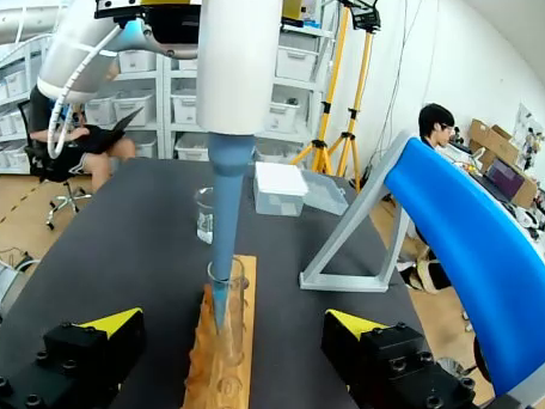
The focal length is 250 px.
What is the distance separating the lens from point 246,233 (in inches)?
18.95

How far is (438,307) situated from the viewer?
1.34m

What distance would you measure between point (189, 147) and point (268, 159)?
64.5 centimetres

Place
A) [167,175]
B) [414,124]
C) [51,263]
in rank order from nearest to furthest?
[51,263] → [167,175] → [414,124]

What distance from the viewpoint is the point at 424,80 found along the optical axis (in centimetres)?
207.9

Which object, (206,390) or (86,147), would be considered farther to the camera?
(86,147)

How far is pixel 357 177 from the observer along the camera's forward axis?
2189mm

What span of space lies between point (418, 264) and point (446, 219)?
5.503ft

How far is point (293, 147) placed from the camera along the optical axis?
219.9cm

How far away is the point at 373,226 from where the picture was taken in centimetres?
57.6

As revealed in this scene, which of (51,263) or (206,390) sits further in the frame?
(51,263)

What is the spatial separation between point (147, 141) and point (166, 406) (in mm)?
2094

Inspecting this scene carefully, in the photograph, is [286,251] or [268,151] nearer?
[286,251]

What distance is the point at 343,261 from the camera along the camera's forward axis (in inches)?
17.98

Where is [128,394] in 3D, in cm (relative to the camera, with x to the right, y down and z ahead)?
(-15.8, 21.8, 19.3)

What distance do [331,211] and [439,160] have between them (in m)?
0.36

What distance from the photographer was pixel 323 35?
56.66 inches

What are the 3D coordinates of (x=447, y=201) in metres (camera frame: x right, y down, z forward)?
(0.156, -0.006, 0.184)

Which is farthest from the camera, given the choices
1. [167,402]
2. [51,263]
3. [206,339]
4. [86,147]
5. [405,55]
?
[405,55]

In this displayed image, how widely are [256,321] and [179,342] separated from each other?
0.358 feet

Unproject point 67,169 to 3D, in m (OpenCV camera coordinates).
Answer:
(-1.189, -0.240, 1.117)

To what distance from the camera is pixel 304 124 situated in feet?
6.97

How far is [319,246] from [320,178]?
227mm
